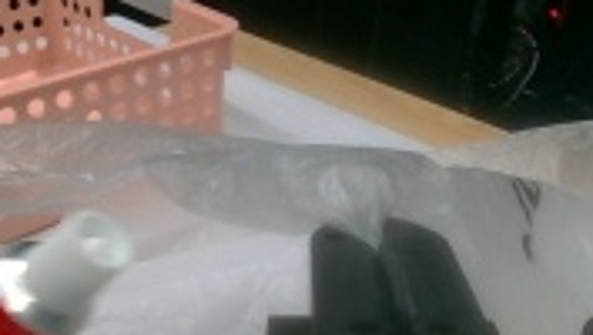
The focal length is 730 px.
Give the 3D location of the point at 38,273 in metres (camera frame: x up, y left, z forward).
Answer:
(-0.020, 0.049, 0.139)

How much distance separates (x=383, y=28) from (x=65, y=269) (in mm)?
1537

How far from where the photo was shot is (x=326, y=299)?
3.43 inches

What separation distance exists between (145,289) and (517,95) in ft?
6.137

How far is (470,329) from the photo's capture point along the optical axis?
77 mm

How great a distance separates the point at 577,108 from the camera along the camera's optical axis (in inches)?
77.59

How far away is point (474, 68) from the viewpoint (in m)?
1.915

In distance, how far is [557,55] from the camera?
80.02 inches

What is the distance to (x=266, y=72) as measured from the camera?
622 millimetres

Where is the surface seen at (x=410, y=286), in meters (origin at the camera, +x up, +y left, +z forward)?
(-0.015, -0.014, 0.087)

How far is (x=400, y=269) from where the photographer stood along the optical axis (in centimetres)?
9.4

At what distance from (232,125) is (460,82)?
1368mm

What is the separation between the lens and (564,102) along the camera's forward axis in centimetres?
200.9

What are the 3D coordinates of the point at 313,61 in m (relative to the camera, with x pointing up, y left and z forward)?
(0.090, -0.015, 0.655)

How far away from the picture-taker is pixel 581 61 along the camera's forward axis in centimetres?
197.6
